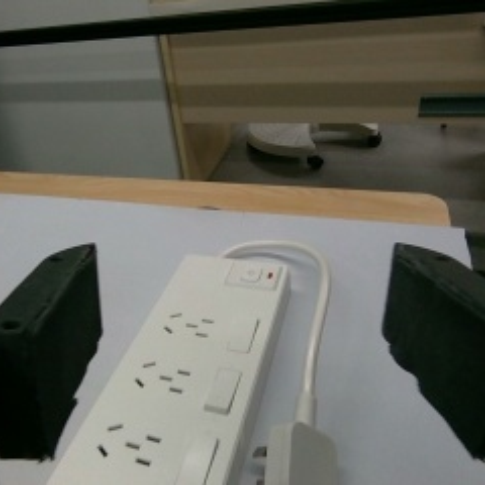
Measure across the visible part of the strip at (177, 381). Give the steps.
Physical size ≈ 8.9 cm
Endpoints: (128, 351), (252, 428)
Size in pixels = √((252 - 128)² + (428 - 351)²) = 146 px
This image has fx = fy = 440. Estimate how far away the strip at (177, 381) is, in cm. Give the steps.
Distance from the camera = focal length × physical size / size in pixels = 440 × 8.9 / 146 = 26.8 cm
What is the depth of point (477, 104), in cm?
125.6
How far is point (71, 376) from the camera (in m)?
0.080
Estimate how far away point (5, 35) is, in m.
1.268
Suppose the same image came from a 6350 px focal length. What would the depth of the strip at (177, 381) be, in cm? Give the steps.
Distance from the camera = focal length × physical size / size in pixels = 6350 × 8.9 / 146 = 387.1 cm
